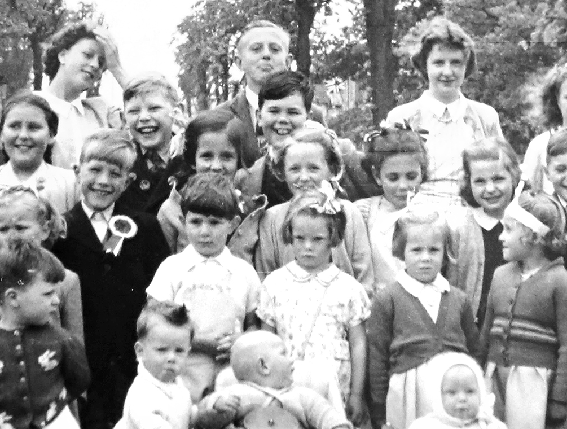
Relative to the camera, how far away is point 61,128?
5.66m

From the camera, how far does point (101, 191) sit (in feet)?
15.0

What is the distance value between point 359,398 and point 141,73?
1.90m

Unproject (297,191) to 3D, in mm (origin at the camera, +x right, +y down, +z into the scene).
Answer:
(55, -95, 4736)

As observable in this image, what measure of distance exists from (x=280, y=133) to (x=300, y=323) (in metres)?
1.07

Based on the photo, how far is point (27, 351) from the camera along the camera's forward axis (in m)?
4.04

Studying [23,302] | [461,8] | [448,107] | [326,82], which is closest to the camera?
[23,302]

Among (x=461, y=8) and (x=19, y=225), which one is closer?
(x=19, y=225)

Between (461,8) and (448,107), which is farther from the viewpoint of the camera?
(461,8)

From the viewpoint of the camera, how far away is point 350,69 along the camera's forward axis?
29982mm

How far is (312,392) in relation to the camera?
412 cm

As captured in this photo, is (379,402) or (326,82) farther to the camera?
(326,82)

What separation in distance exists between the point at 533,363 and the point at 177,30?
596 inches

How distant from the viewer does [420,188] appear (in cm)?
541

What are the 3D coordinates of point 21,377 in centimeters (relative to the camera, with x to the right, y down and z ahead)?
(-92, 57, 400)

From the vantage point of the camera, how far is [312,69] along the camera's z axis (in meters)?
24.1

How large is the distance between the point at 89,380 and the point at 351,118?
25318mm

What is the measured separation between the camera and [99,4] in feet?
30.5

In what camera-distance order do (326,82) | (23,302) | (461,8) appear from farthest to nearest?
(461,8) → (326,82) → (23,302)

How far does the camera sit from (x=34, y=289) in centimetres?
406

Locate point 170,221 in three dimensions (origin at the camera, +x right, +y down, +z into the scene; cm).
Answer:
(-48, 3, 483)

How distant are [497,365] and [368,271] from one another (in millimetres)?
630

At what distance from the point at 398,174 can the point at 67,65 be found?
1.85 metres
